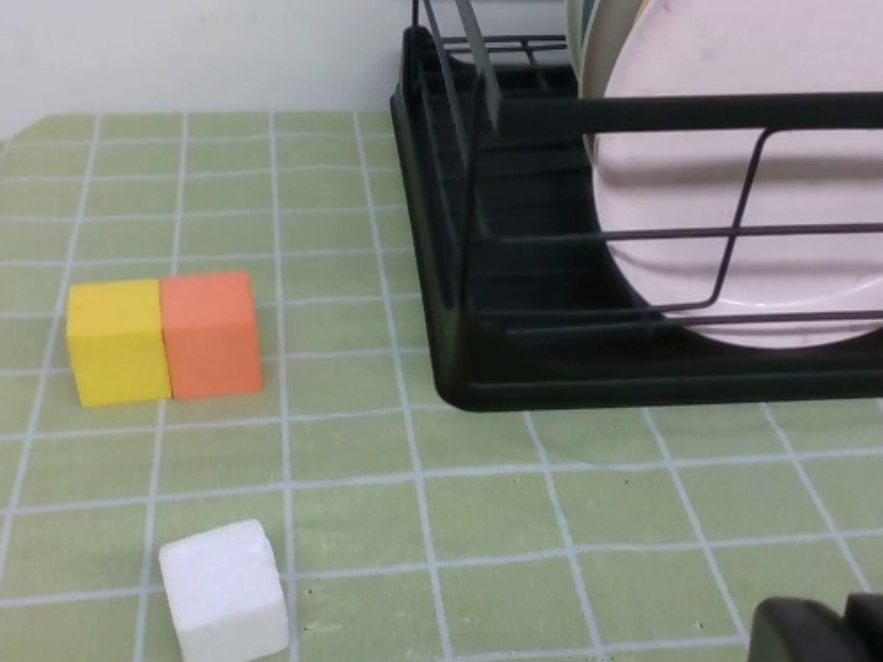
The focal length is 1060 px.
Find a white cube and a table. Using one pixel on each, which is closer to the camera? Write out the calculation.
White cube: at (225, 594), depth ≈ 33.4 cm
Table: at (566, 553), depth ≈ 38.8 cm
Compare the depths: 33.4 < 38.8
Answer: white cube
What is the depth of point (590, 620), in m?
0.36
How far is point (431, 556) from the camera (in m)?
0.39
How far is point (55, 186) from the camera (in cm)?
59.2
